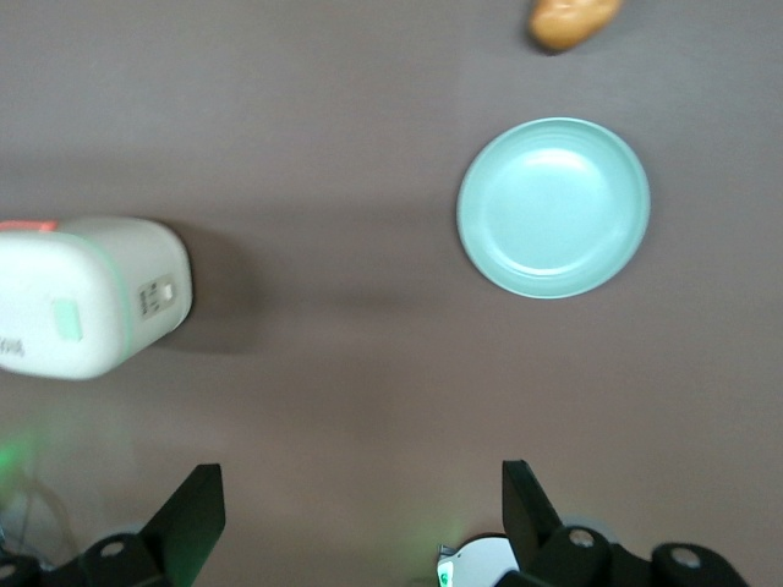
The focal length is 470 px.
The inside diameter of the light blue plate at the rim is 187 millimetres.
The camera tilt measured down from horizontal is 69 deg.
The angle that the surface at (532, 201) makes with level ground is 1 deg.
